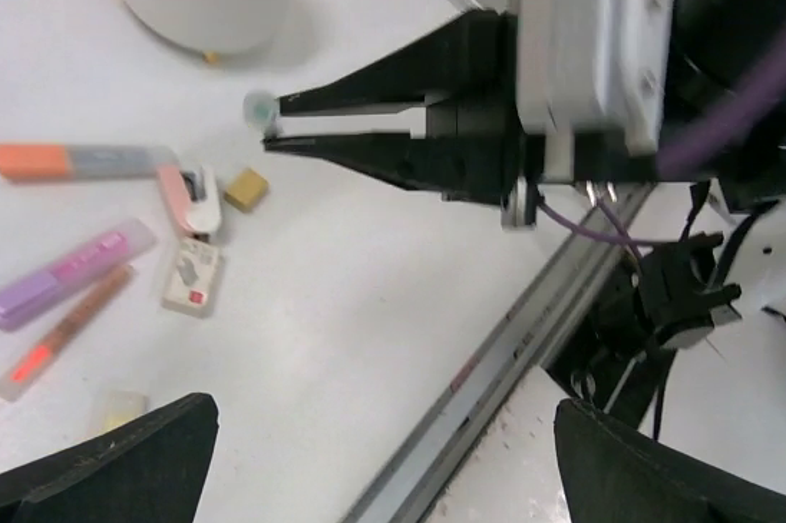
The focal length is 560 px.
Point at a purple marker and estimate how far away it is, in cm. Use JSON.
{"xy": [22, 301], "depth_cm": 35.8}
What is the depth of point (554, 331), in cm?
56.0
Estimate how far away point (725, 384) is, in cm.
63.6
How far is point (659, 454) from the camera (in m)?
0.100
